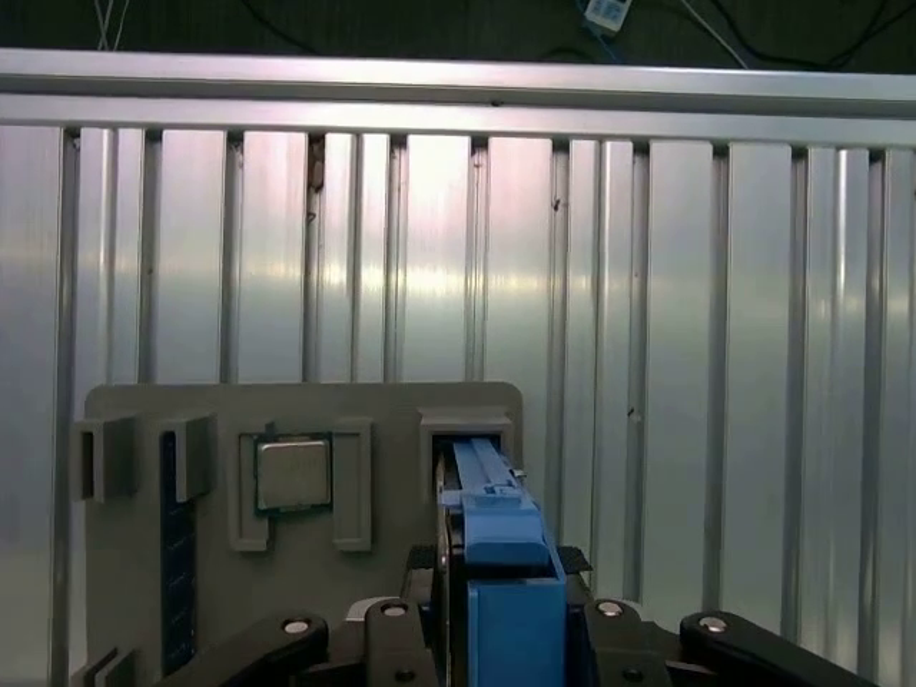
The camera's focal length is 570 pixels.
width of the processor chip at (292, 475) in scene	0.032 metres
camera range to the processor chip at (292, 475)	0.257 metres
